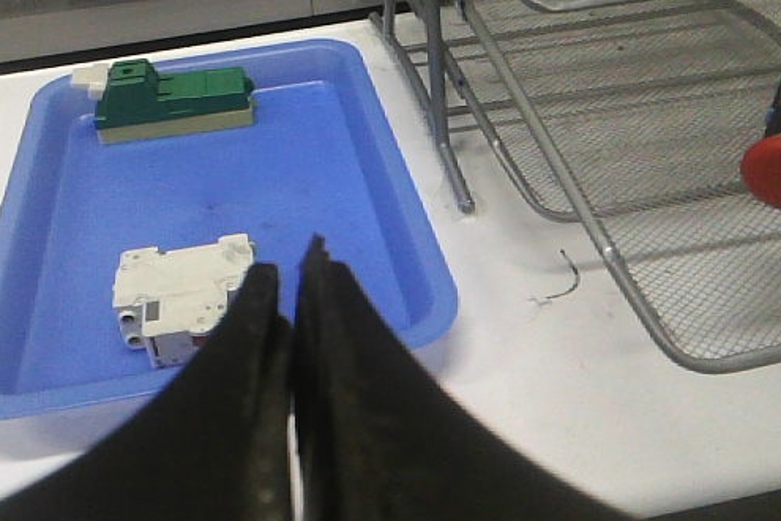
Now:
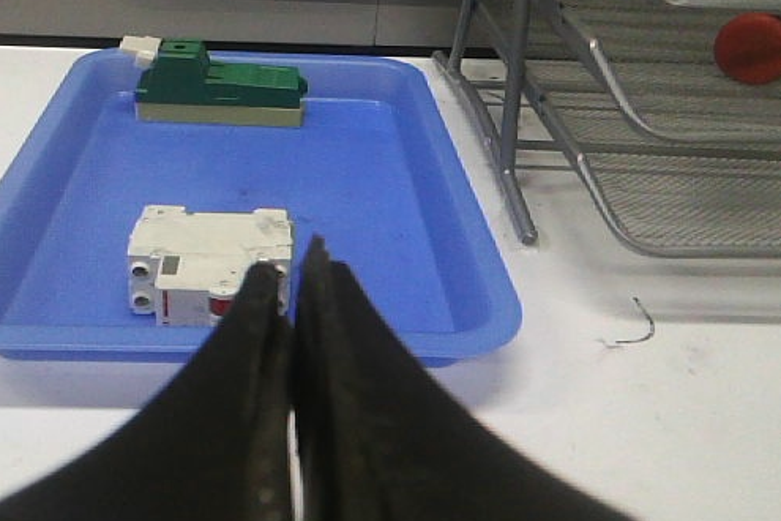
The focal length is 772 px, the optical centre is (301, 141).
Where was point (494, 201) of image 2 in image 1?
[435, 173]
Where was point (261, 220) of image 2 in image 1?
[225, 248]
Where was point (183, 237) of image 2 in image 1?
[160, 279]
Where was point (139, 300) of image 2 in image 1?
[132, 340]
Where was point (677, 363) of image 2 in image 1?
[598, 310]
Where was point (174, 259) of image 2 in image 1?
[155, 304]
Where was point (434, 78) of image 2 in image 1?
[371, 46]
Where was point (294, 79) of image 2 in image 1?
[239, 81]
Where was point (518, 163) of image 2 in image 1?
[453, 129]
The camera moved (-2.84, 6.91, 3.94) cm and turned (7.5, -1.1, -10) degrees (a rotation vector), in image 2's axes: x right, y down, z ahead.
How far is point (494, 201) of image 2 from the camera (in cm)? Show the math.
Match in image 1: (435, 173)
Lens distortion: small
With the camera's turn undone = (435, 173) rotated by (-7.5, 1.1, 10) degrees = (436, 300)
Shift in y = 300 - 201 = 99 px
Pixels from centre = 300 - 141 = 159 px
Depth = (focal length · move down - pixels from centre · move ahead) / shift = (772 · 6.91 - 159 · 3.94) / 99 = (5334.52 - 626.46) / 99 = 4708.06 / 99 = 47.6 cm
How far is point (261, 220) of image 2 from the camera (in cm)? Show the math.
Match in image 1: (225, 248)
Lens distortion: small
With the camera's turn undone = (225, 248) rotated by (-7.5, 1.1, 10) degrees = (211, 339)
Shift in y = 339 - 220 = 119 px
Pixels from centre = 339 - 141 = 198 px
Depth = (focal length · move down - pixels from centre · move ahead) / shift = (772 · 6.91 - 198 · 3.94) / 119 = (5334.52 - 780.12) / 119 = 4554.4 / 119 = 38.3 cm
